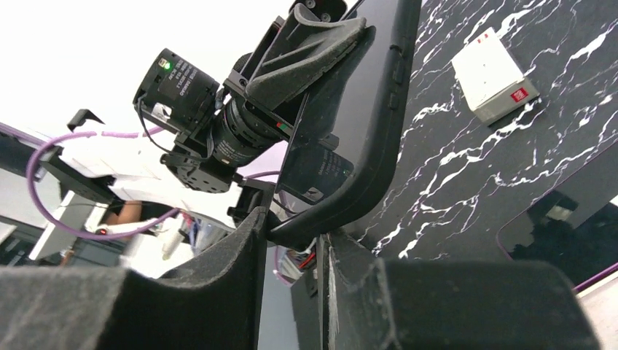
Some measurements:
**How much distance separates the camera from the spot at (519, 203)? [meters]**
I'd say 0.278m.

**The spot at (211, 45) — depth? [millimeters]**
Around 621mm.

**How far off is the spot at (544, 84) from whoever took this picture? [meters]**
The spot at (544, 84) sits about 0.313m away.

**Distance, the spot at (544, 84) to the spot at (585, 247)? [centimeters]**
About 17.5cm, straight-line.

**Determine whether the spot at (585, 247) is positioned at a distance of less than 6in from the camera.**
no

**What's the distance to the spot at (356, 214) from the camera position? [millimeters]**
The spot at (356, 214) sits about 104mm away.

